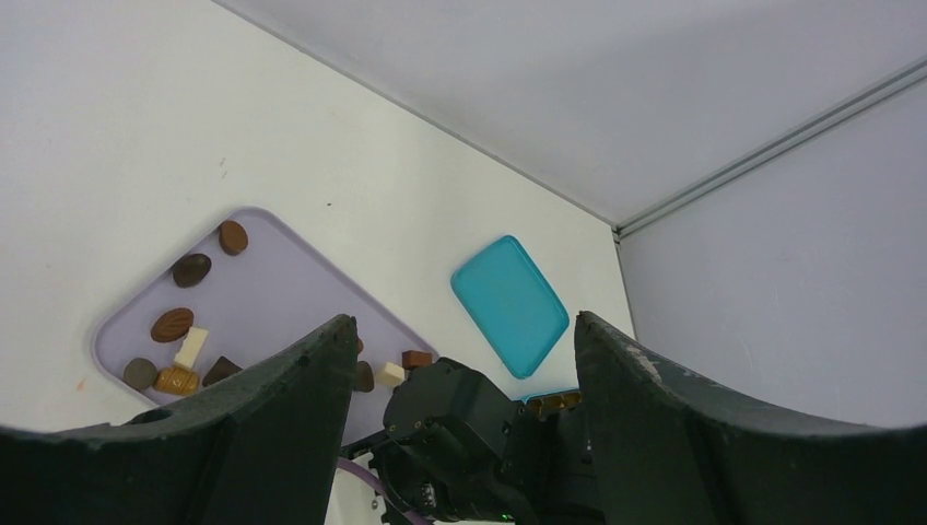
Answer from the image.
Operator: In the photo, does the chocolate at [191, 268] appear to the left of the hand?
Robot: yep
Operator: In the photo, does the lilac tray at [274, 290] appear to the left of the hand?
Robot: yep
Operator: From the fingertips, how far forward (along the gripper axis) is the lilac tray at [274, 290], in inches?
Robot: Estimated 8.4 inches.
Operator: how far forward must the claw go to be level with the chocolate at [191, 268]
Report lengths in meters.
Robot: 0.192 meters more.
